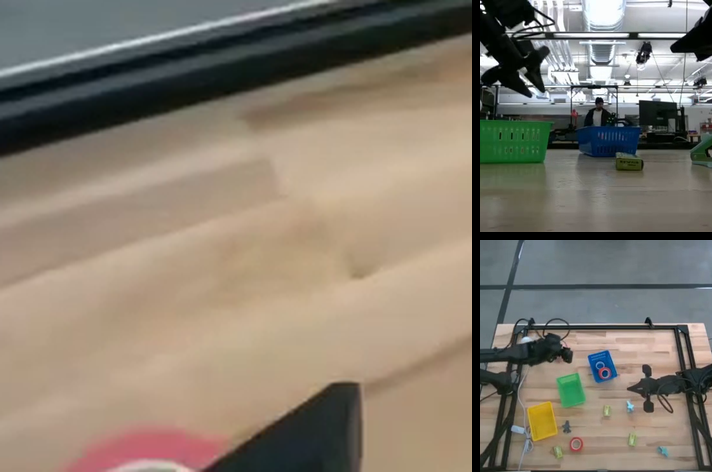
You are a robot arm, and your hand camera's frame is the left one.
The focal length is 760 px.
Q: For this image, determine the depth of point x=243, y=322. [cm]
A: About 27.5 cm.
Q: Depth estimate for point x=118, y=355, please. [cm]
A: Somewhere near 27.2 cm.
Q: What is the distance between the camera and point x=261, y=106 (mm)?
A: About 325 mm from the camera.
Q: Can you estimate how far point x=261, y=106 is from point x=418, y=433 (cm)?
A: It's about 15.0 cm.
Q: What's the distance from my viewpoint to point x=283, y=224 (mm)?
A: Estimated at 295 mm.
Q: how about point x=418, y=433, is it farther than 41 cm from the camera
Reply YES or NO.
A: NO.
